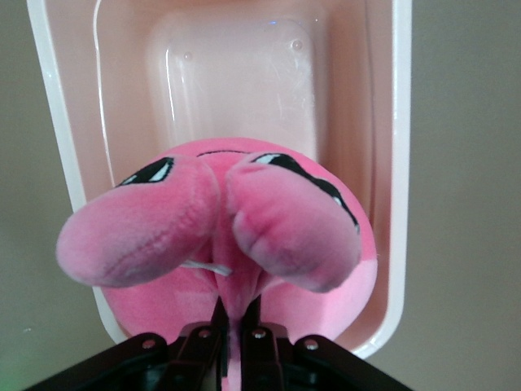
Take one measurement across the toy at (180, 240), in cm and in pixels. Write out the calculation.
Physical size ≈ 14.6 cm
Edge pixels: (58, 242), (373, 237)
Size in pixels = √((373 - 58)² + (242 - 237)²) = 315 px
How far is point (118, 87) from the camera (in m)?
0.270
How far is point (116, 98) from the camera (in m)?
0.267
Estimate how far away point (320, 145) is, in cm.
34.2
